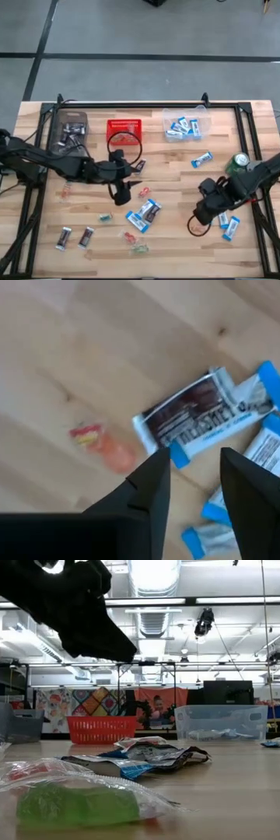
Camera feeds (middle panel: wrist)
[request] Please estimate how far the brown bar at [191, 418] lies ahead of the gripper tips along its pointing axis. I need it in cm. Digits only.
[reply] 6.4
